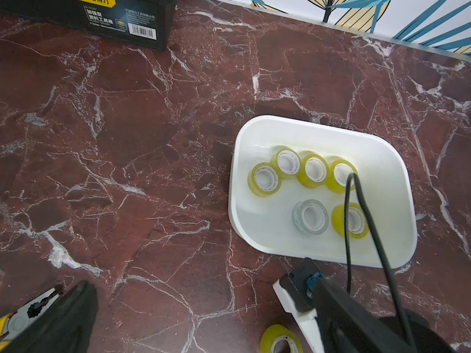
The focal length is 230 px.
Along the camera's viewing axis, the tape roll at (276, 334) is 28.1 centimetres out.
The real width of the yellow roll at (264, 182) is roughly 4.8 centimetres.
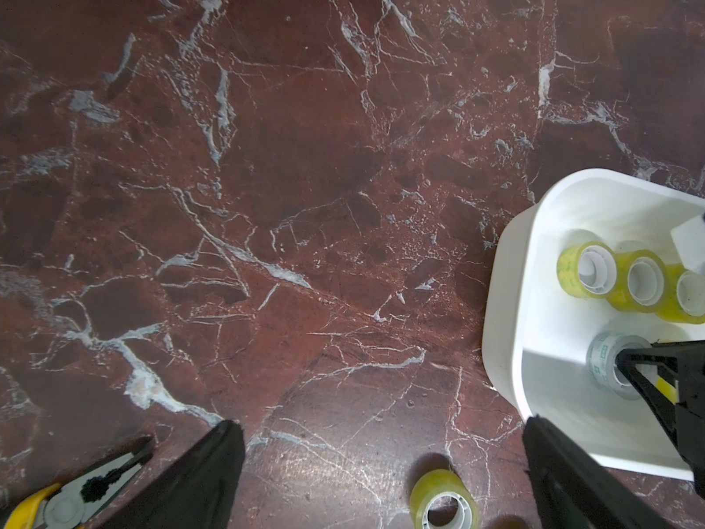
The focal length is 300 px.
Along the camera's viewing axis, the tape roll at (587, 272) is 24.7 centimetres out.
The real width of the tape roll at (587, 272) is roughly 4.6 centimetres.
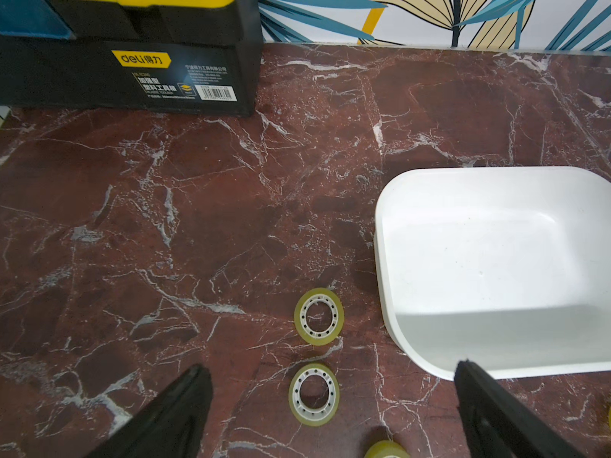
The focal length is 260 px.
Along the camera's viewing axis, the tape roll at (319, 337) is 23.0 centimetres out.
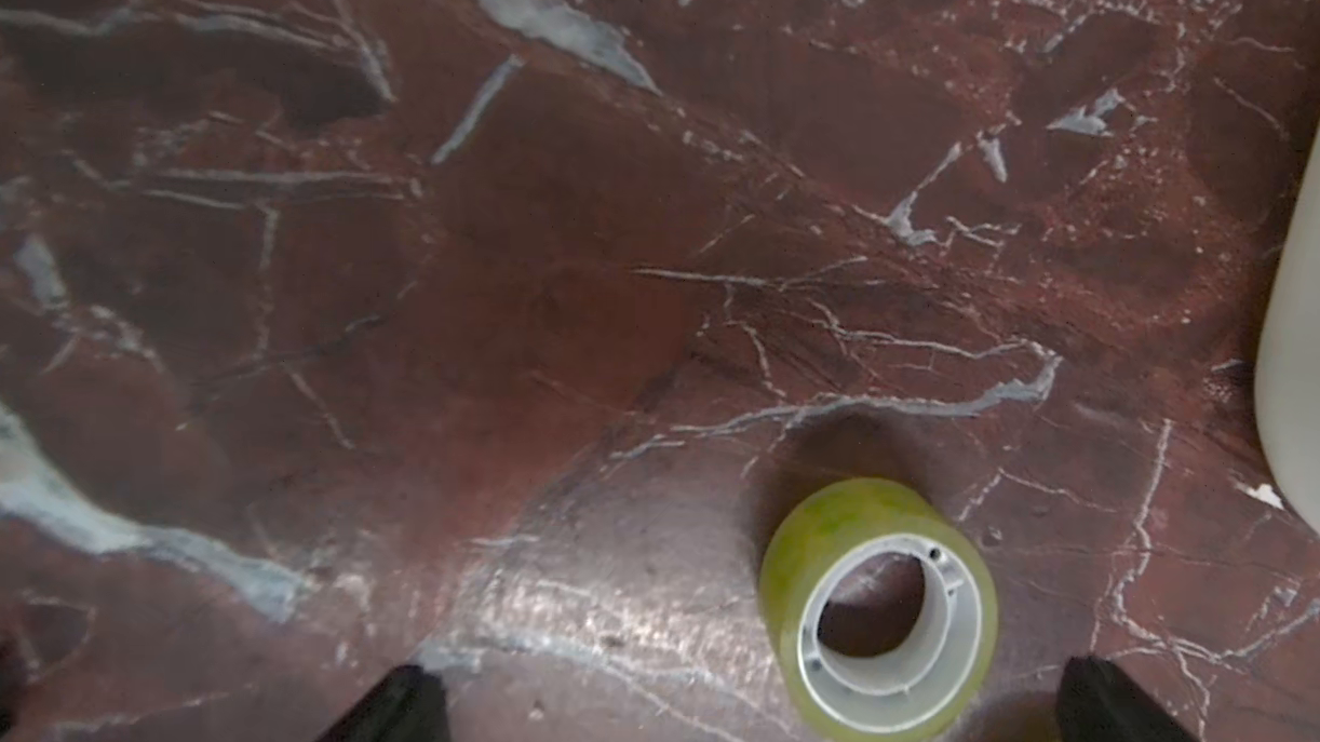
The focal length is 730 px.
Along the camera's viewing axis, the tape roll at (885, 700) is 13.8 centimetres out.
